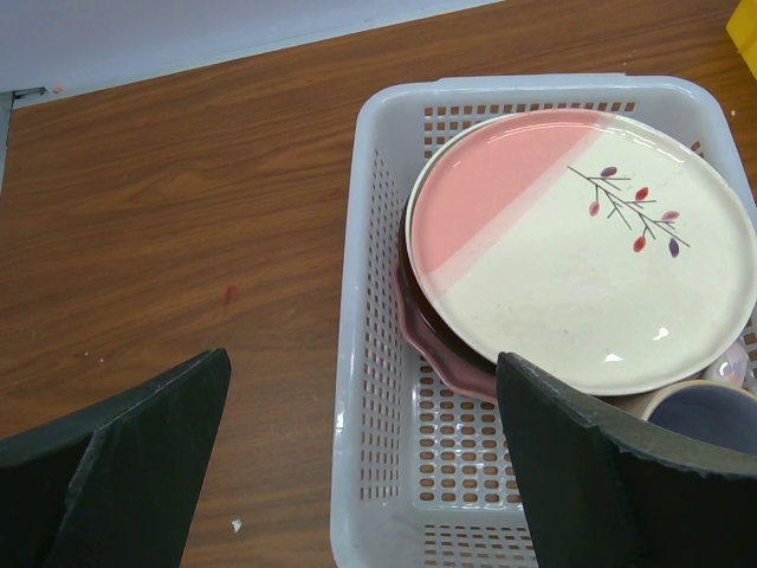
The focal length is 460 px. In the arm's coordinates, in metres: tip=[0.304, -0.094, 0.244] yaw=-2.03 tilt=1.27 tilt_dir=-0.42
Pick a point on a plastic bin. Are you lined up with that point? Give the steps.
Plastic bin: at (424, 488)
Where the gripper would land if lowered straight down: (398, 436)
Offset right in the picture ~ 0.017 m
Offset up in the picture ~ -0.034 m
Picture right, in the arm's axes = (cos(yaw), sin(yaw)) = (cos(-2.03), sin(-2.03)) = (-0.443, -0.896)
Picture up, in the arm's axes = (-sin(yaw), cos(yaw)) = (0.896, -0.443)
Move = offset right * picture right + offset up * picture up = 0.017 * (-0.443, -0.896) + (-0.034) * (0.896, -0.443) = (-0.038, 0.000) m
New position = tip + move = (0.304, -0.094) + (-0.038, 0.000) = (0.266, -0.094) m
Distance to move = sqrt((-0.038)**2 + 0.000**2) = 0.038 m
Lined up (within 0.02 m)? 0.038 >= 0.02, so no
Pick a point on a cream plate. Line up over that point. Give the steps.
Cream plate: at (576, 243)
Where the gripper would land if lowered straight down: (398, 436)
Offset right in the picture ~ 0.119 m
Offset up in the picture ~ 0.108 m
Picture right, in the arm's axes = (cos(yaw), sin(yaw)) = (cos(-2.03), sin(-2.03)) = (-0.443, -0.896)
Picture up, in the arm's axes = (-sin(yaw), cos(yaw)) = (0.896, -0.443)
Move = offset right * picture right + offset up * picture up = 0.119 * (-0.443, -0.896) + 0.108 * (0.896, -0.443) = (0.044, -0.154) m
New position = tip + move = (0.304, -0.094) + (0.044, -0.154) = (0.348, -0.248) m
Distance to move = sqrt(0.044**2 + (-0.154)**2) = 0.160 m
Lined up before the move (within 0.02 m)? 0.160 >= 0.02, so no
